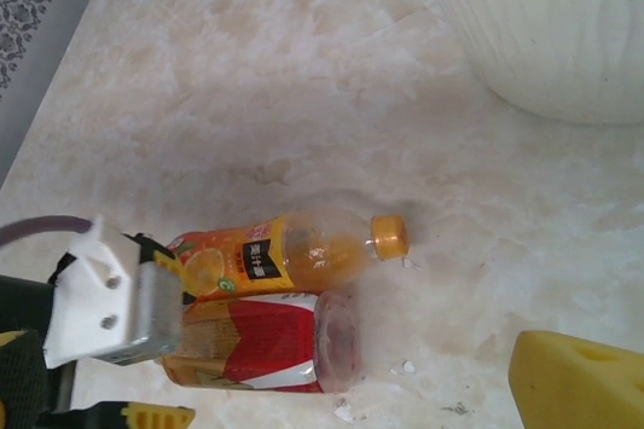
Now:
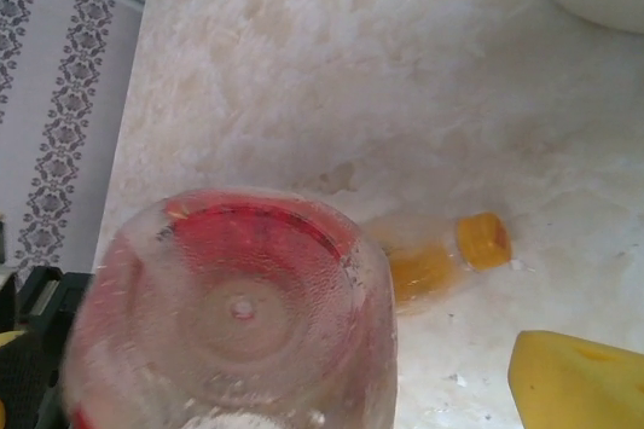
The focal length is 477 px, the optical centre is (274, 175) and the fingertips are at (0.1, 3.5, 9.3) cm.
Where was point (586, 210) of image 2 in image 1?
[465, 230]
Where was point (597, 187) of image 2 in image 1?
[476, 215]
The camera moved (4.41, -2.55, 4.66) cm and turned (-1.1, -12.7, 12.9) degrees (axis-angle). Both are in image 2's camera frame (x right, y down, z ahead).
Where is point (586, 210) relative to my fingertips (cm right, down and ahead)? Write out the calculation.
Same point in image 1: (465, 230)
Lens distortion: small
Corrected for the turn = (465, 230) rotated by (1.1, 12.7, -12.9) degrees = (609, 165)
Parallax in y = 165 − 210 = -45 px
Pixels from centre = 165 − 175 = -10 px
Depth = (focal length × move down − pixels from centre × move ahead) ÷ parallax = (477 × (-2.55) − (-10) × 4.66) ÷ (-45) = (-1216.35 − (-46.6)) ÷ (-45) = -1169.75 ÷ (-45) = 26.0 cm
Right of the camera ≈ 17.2 cm
Down from the camera ≈ 2.0 cm
From the fingertips = (right, down, depth) − fingertips = (17.2, 2.0, 26.0) − (0.1, 3.5, 9.3) = (17.1, -1.5, 16.7) cm
Would the fingertips close on that exact spot? no
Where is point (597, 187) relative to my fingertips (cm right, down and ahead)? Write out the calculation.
Same point in image 1: (476, 215)
Lens distortion: small
Corrected for the turn = (476, 215) rotated by (1.1, 12.7, -12.9) degrees = (619, 145)
Parallax in y = 145 − 187 = -42 px
Pixels from centre = 145 − 175 = -30 px
Depth = (focal length × move down − pixels from centre × move ahead) ÷ parallax = (477 × (-2.55) − (-30) × 4.66) ÷ (-42) = (-1216.35 − (-139.8)) ÷ (-42) = -1076.55 ÷ (-42) = 25.6 cm
Right of the camera ≈ 17.5 cm
Down from the camera ≈ 0.7 cm
From the fingertips = (right, down, depth) − fingertips = (17.5, 0.7, 25.6) − (0.1, 3.5, 9.3) = (17.4, -2.8, 16.3) cm
Would the fingertips close on that exact spot? no
